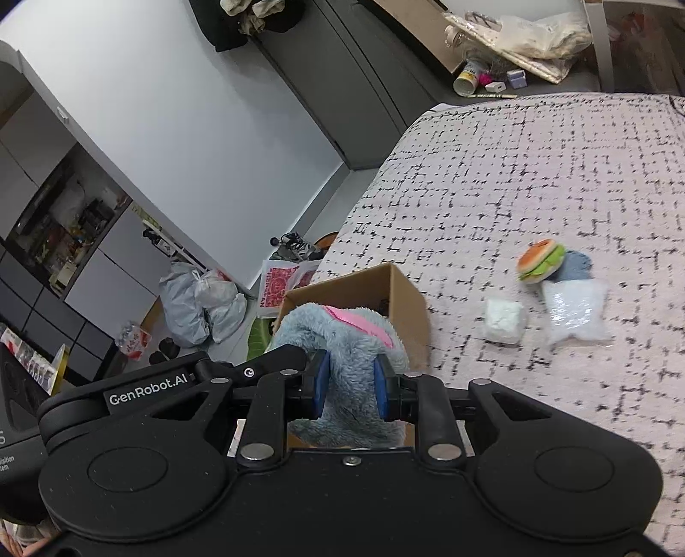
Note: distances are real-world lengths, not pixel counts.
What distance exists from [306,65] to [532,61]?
1.092 meters

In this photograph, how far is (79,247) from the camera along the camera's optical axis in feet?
5.902

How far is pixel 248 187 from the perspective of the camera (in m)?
1.389

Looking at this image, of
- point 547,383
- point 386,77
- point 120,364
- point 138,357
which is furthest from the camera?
point 120,364

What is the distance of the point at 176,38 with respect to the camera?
0.940 metres

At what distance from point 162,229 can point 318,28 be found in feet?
3.863

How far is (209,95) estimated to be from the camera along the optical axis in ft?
3.765

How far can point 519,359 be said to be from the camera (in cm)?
27.8

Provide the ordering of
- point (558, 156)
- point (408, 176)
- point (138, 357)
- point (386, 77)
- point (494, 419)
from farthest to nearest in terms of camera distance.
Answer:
1. point (138, 357)
2. point (386, 77)
3. point (408, 176)
4. point (558, 156)
5. point (494, 419)

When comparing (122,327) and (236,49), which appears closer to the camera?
(236,49)

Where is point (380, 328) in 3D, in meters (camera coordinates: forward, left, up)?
(0.153, -0.014, -0.022)

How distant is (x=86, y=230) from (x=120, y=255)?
413 millimetres

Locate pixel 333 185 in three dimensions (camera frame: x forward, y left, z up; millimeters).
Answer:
(1709, 103, 535)

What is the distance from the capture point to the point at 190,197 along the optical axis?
1198 millimetres

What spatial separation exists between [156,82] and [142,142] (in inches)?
10.89

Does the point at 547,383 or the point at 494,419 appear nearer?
the point at 494,419

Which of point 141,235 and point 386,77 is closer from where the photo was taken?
point 386,77

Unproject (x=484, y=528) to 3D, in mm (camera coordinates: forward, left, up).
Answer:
(35, -21, -38)

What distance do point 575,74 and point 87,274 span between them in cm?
279.7

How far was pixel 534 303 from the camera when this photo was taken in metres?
0.299

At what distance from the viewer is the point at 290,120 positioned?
4.833 feet

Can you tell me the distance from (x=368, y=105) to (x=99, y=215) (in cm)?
212.8

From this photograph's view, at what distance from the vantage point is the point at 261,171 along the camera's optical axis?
1.416 meters
